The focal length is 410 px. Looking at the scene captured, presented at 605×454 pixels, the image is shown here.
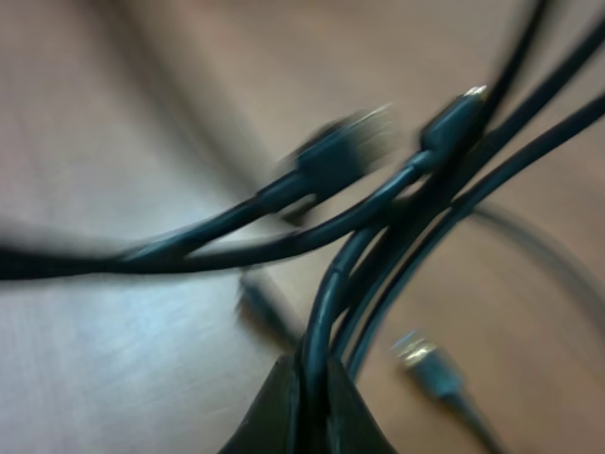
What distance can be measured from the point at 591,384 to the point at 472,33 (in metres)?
0.421

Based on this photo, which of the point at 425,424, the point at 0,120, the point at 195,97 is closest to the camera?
the point at 425,424

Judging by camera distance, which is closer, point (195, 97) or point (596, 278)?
point (596, 278)

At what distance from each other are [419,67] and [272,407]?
1.439 feet

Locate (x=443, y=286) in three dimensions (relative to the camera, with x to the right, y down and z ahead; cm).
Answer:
(8.2, 3.5, 23.6)

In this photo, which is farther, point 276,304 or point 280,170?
point 280,170

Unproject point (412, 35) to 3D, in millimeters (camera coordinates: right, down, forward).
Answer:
(135, -234, 494)

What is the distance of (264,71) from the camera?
360 mm

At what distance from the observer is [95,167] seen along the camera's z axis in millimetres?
242

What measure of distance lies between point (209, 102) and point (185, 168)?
7.8 cm

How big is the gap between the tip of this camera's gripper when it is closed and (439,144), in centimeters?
6.4

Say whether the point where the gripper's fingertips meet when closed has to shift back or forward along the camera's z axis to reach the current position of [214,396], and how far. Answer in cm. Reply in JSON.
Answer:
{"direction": "forward", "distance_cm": 7.5}

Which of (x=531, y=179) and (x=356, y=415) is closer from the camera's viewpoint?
(x=356, y=415)

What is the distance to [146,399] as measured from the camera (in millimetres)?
164

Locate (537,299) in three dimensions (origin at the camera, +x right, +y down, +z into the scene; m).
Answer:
(0.143, 0.044, 0.244)

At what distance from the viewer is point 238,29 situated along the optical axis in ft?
1.324

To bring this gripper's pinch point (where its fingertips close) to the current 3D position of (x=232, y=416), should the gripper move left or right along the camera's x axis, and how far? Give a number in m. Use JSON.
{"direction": "left", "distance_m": 0.030}

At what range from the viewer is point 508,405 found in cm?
19.4

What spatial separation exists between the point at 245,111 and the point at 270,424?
27.9 cm

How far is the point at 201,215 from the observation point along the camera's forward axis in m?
0.234

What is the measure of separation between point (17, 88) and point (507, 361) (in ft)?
1.134

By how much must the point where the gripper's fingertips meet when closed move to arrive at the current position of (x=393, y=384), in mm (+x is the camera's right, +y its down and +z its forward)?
(41, 39, 95)

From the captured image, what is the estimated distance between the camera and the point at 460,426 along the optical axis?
0.598 feet

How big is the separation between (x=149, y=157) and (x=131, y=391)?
0.480 ft

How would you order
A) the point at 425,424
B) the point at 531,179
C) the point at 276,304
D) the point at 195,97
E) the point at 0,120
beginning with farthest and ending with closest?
the point at 531,179, the point at 195,97, the point at 0,120, the point at 276,304, the point at 425,424

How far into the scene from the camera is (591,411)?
20.1cm

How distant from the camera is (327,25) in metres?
0.459
